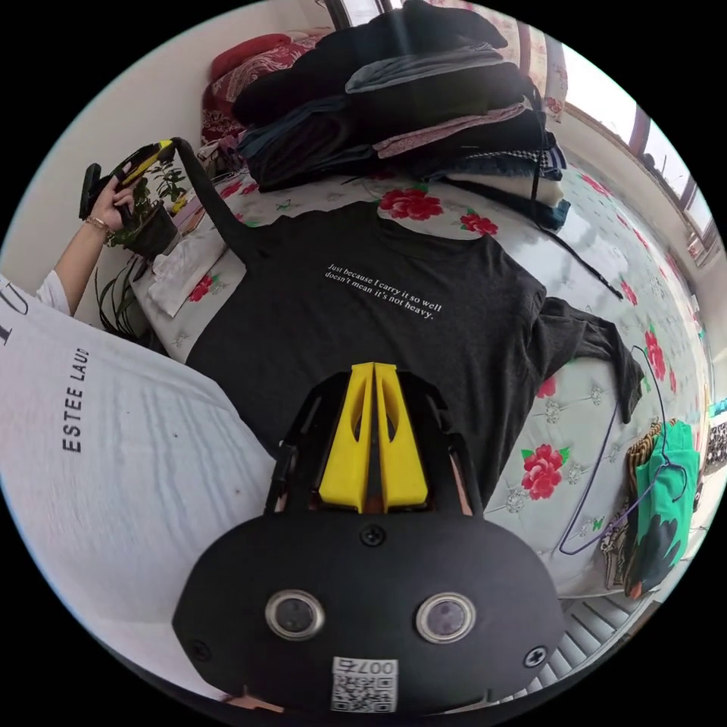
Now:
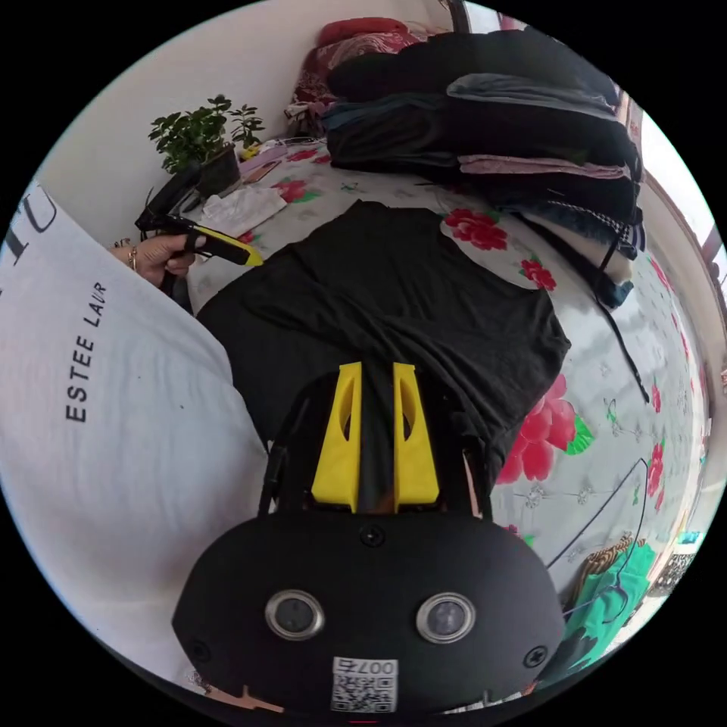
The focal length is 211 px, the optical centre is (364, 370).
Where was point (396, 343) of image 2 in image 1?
[375, 323]
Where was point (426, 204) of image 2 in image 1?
[358, 197]
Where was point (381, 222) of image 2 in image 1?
[324, 226]
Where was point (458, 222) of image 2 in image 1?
[392, 203]
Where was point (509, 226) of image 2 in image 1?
[438, 191]
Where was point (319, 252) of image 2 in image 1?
[277, 271]
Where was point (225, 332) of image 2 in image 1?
[215, 371]
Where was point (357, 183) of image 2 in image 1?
[290, 199]
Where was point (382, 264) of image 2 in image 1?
[338, 262]
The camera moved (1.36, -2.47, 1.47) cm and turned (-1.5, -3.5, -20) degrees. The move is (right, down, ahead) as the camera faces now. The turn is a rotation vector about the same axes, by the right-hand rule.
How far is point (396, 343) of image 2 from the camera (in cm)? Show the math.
Same point in image 1: (375, 323)
Lens distortion: small
Corrected for the turn = (375, 323) rotated by (1.5, 3.5, 20) degrees = (404, 326)
Disparity in y = 326 − 343 = -17 px
Pixels from centre = 326 − 370 = -44 px
Depth = (focal length × move down − pixels from centre × move ahead) ÷ disparity = (211 × (-2.47) − (-44) × 1.47) ÷ (-17) = (-521.17 − (-64.68)) ÷ (-17) = -456.49 ÷ (-17) = 26.9 cm
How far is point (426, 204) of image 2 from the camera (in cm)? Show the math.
Same point in image 1: (358, 197)
Lens distortion: too large to triangulate
Depth by eye ≈ 35.6 cm
